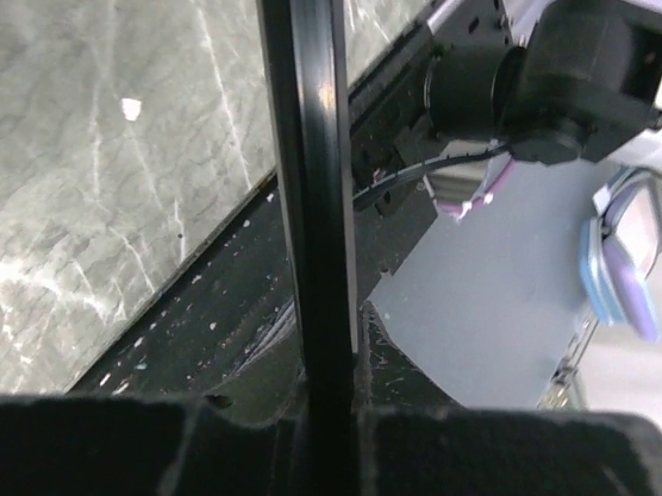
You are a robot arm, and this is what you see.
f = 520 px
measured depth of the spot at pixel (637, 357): 1.408 m
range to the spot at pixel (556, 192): 0.547 m
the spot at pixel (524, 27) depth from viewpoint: 0.439 m
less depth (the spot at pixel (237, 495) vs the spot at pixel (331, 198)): The spot at pixel (237, 495)
